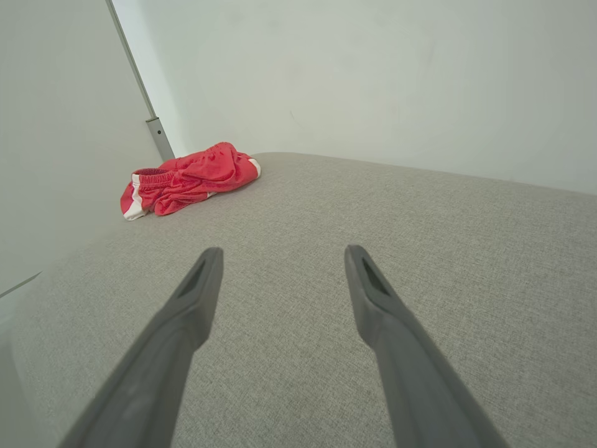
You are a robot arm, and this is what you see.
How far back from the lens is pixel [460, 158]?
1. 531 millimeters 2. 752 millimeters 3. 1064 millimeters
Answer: 1
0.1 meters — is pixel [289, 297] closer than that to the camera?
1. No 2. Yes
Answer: 1
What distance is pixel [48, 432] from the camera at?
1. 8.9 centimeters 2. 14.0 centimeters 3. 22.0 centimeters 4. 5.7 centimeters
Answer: 3
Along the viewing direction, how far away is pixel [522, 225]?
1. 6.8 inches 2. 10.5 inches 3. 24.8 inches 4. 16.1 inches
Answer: 2
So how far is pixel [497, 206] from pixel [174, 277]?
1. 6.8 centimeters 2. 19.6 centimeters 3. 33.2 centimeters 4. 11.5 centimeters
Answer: 3
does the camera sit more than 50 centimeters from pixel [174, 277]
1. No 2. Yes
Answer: 1
